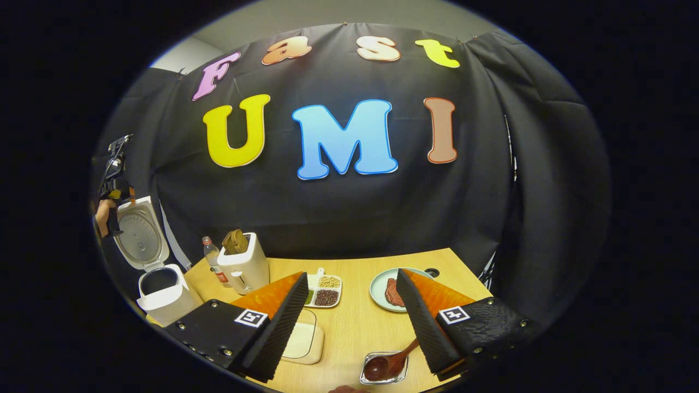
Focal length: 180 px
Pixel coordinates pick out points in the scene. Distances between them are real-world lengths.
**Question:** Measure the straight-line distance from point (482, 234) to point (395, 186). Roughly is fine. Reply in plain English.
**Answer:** Point (482, 234) and point (395, 186) sit about 0.51 m from each other.

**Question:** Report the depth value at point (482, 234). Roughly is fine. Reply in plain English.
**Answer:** The camera sees point (482, 234) at a depth of 0.63 m.

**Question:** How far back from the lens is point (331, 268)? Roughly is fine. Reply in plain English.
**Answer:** Point (331, 268) sits 0.59 m from the camera.

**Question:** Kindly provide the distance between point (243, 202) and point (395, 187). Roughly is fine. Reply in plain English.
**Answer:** Measured point to point, point (243, 202) and point (395, 187) are 0.61 m apart.

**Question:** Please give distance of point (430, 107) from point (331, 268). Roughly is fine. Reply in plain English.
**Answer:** From point (430, 107) to point (331, 268) it is 0.79 m.

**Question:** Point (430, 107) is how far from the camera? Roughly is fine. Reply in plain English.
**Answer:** Point (430, 107) has a depth from the camera of 0.55 m.

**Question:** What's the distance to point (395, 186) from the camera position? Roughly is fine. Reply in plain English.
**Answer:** The distance between the lens and point (395, 186) is 0.63 m.

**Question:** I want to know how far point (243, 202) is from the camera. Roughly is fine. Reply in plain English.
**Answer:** The camera sees point (243, 202) at a depth of 0.63 m.

